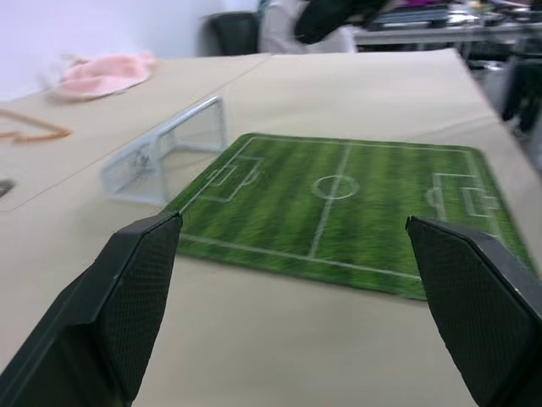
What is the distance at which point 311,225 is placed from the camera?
8.58 inches

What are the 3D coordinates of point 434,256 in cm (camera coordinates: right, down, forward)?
(4.2, 1.3, 8.4)

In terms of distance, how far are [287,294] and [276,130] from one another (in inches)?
9.53

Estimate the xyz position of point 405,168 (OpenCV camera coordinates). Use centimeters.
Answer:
(11.2, -3.0, 27.5)

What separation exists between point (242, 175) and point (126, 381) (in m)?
0.229

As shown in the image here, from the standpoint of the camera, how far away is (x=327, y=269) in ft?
0.602

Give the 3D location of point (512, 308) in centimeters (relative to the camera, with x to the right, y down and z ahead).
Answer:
(4.3, 1.8, 5.8)

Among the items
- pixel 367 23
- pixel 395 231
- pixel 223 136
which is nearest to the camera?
pixel 395 231

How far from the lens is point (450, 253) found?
0.251 ft

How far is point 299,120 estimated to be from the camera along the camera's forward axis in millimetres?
397

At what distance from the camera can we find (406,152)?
30.2cm

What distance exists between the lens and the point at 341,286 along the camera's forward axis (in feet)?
0.573

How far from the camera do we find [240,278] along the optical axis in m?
0.187

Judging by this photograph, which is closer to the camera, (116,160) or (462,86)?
(116,160)

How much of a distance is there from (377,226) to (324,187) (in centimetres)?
6.0

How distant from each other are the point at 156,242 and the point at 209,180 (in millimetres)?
208

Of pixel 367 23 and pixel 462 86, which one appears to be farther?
pixel 462 86

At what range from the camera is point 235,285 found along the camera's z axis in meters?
0.183

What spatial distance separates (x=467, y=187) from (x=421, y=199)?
0.130 ft

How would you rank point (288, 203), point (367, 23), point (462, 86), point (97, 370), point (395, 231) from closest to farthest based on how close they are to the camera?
point (97, 370) → point (395, 231) → point (288, 203) → point (367, 23) → point (462, 86)

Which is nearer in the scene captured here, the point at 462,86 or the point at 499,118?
the point at 499,118

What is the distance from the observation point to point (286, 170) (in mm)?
289

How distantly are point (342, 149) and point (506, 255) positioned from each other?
259 millimetres
